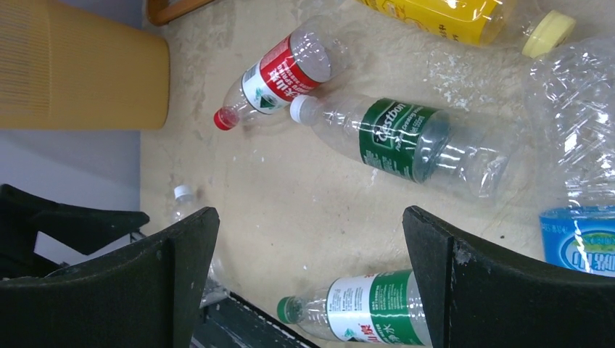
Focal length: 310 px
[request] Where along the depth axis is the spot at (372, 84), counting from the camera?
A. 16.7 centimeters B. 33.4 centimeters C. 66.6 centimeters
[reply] B
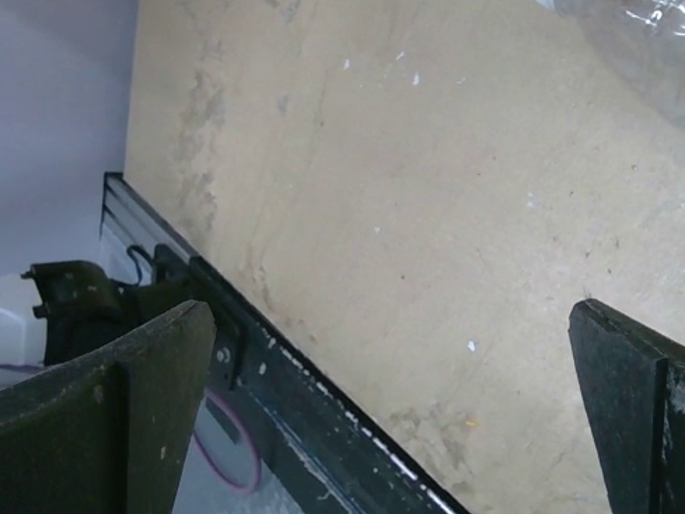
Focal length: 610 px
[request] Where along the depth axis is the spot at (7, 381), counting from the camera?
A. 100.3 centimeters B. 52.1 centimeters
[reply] B
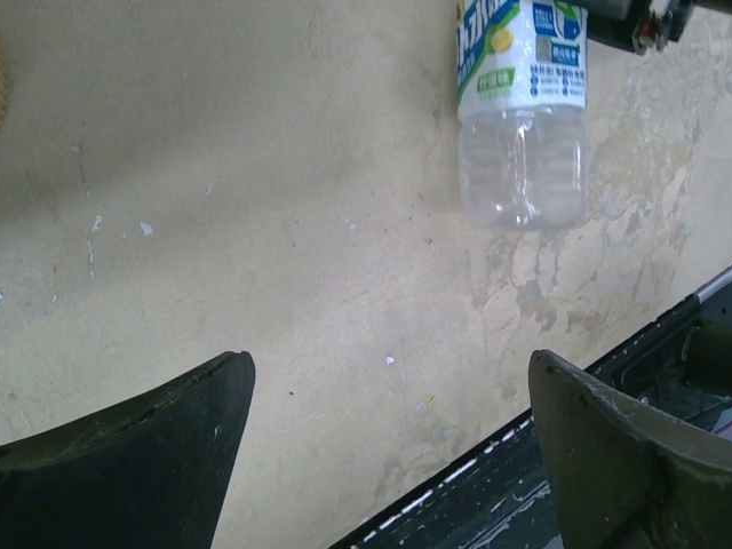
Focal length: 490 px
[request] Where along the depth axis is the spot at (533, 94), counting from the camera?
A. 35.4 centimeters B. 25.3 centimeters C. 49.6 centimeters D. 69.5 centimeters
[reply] B
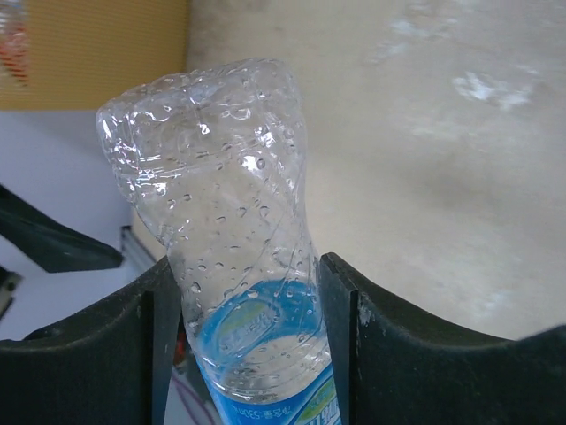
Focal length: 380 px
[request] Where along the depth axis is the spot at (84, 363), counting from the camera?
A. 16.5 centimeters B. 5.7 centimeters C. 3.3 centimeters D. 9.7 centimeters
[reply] B
